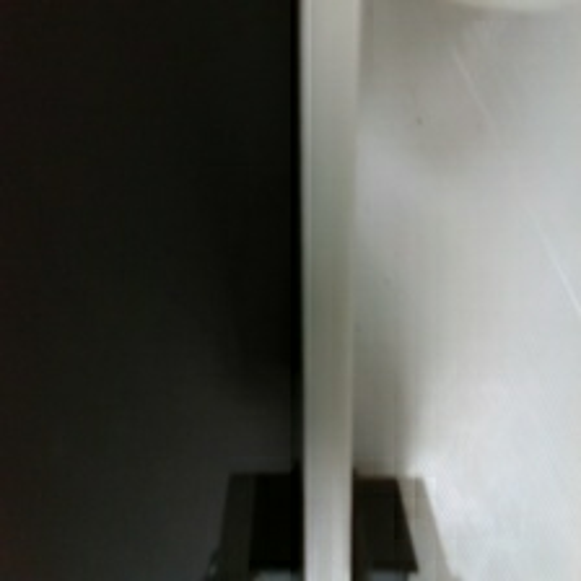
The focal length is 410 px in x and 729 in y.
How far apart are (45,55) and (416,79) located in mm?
90

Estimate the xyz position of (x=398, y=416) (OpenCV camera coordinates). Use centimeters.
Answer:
(2.9, 2.1, 11.5)

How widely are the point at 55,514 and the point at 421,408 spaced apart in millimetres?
107

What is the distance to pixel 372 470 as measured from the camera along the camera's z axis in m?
0.12

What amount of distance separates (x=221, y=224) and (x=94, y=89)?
0.112 ft

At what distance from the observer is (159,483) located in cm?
11.4

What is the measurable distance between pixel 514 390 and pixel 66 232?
0.397 feet

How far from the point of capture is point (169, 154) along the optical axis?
0.10 m

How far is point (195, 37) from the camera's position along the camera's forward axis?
3.65 inches

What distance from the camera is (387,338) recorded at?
0.370 ft

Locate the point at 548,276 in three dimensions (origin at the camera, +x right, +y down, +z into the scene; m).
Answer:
(0.068, -0.001, 0.110)

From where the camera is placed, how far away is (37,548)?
12.3cm

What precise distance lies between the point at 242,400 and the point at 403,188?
2.08 inches

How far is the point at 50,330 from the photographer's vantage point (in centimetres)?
10.9

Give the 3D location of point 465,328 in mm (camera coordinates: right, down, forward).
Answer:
(47, 6, 112)

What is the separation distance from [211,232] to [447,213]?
0.06 m

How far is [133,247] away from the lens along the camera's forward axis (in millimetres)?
103

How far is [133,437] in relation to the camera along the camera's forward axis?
0.11 metres
